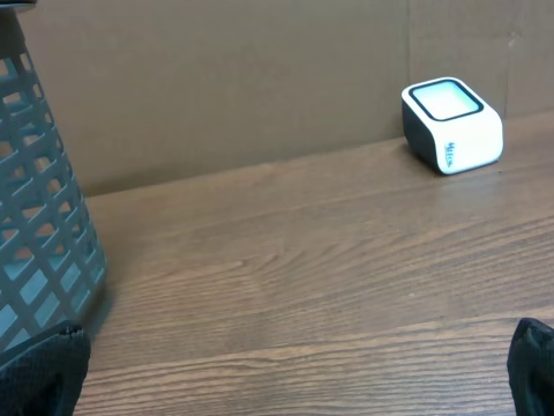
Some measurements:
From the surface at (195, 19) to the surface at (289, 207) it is 303 mm.
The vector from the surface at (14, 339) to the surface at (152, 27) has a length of 451 mm.
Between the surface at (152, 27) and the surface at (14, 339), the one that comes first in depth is the surface at (14, 339).
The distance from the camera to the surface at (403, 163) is 521 mm.
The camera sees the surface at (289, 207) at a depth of 486 mm.
